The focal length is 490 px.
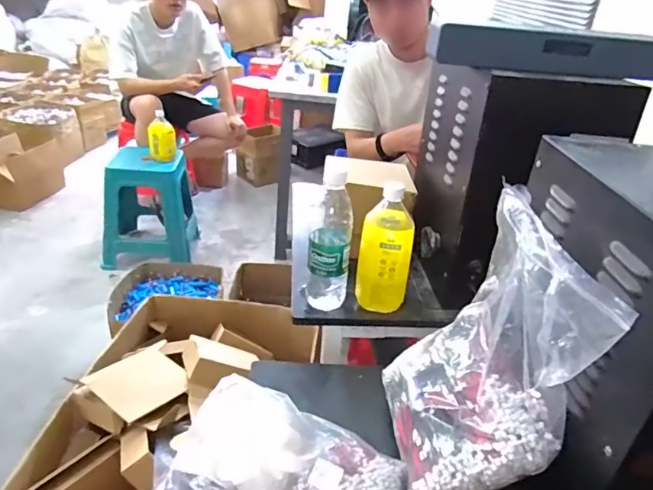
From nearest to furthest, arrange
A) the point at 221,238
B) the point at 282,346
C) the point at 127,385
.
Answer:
the point at 127,385 → the point at 282,346 → the point at 221,238

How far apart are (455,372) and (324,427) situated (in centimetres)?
17.1

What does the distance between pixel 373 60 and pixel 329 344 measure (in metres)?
0.90

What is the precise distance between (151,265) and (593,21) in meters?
2.00

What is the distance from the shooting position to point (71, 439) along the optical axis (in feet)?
3.27

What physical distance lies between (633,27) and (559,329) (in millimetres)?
1682

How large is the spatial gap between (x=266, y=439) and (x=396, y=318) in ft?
1.06

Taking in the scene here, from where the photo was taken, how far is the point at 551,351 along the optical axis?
45.6 cm

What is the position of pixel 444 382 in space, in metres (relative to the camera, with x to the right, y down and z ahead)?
(0.138, 0.162, 0.579)

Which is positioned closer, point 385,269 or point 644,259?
point 644,259

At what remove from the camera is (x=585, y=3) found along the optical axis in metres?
1.99

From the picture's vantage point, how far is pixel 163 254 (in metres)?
2.27

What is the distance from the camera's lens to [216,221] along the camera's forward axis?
2.88 metres

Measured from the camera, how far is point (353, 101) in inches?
56.58

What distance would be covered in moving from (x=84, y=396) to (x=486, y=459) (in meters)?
0.80

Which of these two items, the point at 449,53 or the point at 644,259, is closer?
the point at 644,259

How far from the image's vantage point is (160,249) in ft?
7.37

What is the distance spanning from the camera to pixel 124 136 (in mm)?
2562

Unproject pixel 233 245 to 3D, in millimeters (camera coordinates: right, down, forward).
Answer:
(-478, 2, 2528)

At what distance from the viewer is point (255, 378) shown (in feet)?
2.34

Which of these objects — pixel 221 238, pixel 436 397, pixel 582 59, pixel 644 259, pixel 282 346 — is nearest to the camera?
pixel 644 259

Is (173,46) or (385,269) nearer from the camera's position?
(385,269)

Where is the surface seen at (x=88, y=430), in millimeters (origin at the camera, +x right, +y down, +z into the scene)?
(-489, 383, 1023)
